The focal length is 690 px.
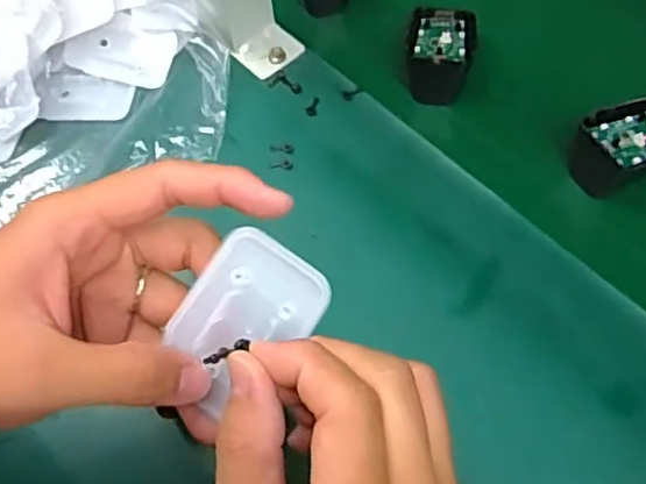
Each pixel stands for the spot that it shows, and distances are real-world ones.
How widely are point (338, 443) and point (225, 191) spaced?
0.095m

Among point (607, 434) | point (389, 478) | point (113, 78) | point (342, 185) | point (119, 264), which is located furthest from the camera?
point (113, 78)

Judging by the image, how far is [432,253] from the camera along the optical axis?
0.387 m

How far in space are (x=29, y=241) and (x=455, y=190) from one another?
0.816 ft

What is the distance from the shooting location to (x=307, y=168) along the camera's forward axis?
42.1 centimetres

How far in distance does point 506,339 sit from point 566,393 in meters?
0.040

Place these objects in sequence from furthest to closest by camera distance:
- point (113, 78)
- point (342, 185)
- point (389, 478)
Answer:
point (113, 78), point (342, 185), point (389, 478)

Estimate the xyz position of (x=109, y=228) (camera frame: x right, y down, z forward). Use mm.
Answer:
(-75, -5, 243)

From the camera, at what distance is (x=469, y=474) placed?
0.335 meters

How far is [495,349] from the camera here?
0.358 m

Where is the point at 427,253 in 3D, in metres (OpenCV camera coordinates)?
(0.059, 0.006, 0.387)

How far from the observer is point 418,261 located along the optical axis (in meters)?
0.385

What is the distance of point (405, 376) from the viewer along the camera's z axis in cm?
21.6

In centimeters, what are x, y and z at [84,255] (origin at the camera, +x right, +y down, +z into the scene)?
(-8.4, 0.5, 24.4)

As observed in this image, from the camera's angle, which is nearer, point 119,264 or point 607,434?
point 119,264

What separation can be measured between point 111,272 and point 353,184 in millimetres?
188

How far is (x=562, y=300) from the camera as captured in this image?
366 mm

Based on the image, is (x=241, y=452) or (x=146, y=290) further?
(x=146, y=290)

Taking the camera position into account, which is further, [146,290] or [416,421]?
[146,290]

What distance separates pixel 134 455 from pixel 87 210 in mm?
177

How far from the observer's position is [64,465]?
1.179 feet

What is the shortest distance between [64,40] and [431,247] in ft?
0.891

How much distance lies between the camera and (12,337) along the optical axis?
0.702 feet
